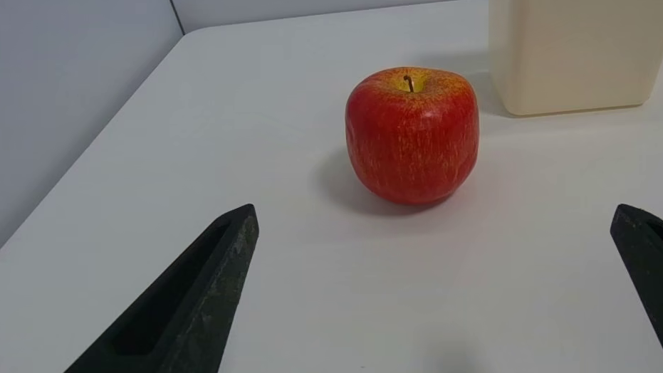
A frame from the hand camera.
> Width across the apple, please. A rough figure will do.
About 3 inches
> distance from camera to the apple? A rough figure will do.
About 9 inches
